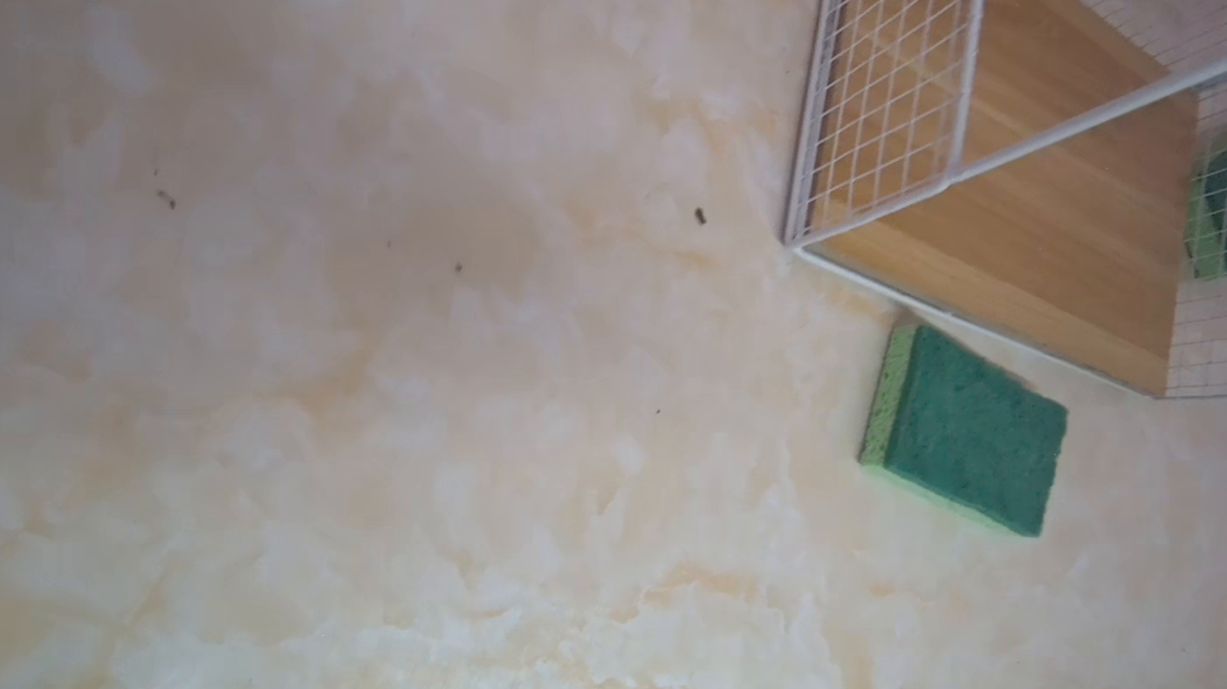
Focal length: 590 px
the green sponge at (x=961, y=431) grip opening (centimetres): 7
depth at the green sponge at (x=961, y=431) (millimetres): 289
